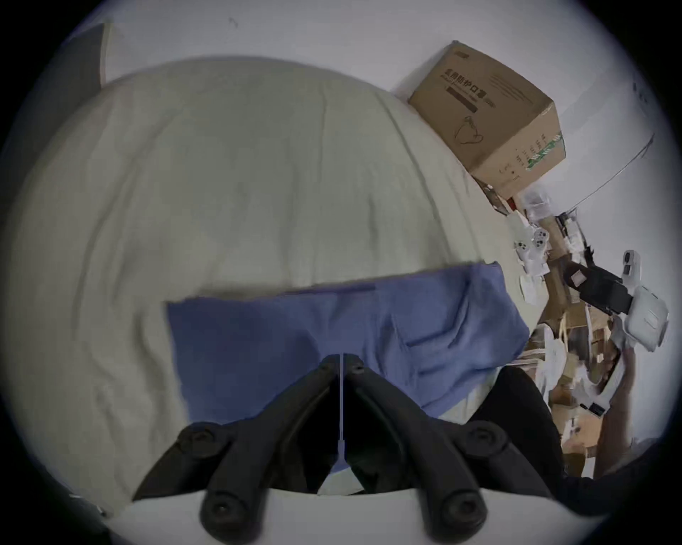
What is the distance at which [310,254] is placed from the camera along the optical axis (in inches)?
6.90

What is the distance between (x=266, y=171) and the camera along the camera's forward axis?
0.19 metres

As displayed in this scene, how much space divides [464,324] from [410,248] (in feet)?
0.38

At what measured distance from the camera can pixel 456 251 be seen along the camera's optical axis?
0.29m

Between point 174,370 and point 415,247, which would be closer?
point 174,370

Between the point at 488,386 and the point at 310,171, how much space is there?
41.0cm

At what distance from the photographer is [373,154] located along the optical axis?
295mm

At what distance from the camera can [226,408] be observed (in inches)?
4.02

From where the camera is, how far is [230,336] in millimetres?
121

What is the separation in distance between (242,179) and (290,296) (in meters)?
0.13

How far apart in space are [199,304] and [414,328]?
188 mm

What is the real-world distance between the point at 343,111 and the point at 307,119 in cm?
12.3

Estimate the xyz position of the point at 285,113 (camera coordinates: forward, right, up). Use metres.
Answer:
(0.249, -0.089, 0.256)

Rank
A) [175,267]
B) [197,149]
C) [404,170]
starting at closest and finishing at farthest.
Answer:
[175,267]
[197,149]
[404,170]

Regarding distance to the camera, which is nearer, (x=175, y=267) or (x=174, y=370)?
(x=174, y=370)

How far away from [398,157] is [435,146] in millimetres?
311

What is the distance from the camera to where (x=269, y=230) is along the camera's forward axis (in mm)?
166

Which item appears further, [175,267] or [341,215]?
[341,215]

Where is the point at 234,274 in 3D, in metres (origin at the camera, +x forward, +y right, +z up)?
(0.140, -0.081, -0.001)

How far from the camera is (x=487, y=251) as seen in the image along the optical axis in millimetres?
369

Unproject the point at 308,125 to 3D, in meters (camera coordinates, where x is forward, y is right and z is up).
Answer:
(0.256, -0.051, 0.229)

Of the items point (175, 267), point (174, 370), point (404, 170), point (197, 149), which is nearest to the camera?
point (174, 370)

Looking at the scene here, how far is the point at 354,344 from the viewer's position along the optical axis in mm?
156
